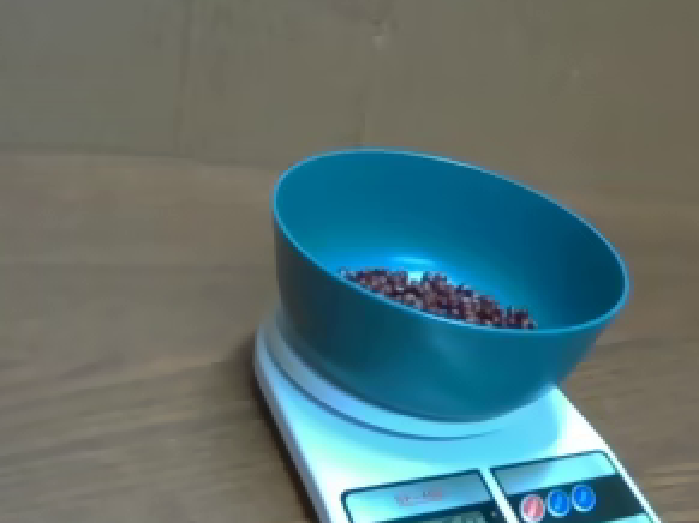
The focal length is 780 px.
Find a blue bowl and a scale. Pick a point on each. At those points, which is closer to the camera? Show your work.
Blue bowl: at (447, 296), depth ≈ 42.9 cm
Scale: at (397, 442), depth ≈ 34.7 cm
Comparison: 34.7 < 42.9
Answer: scale
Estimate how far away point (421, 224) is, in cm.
43.6
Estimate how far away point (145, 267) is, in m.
0.457
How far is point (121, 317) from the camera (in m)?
0.410
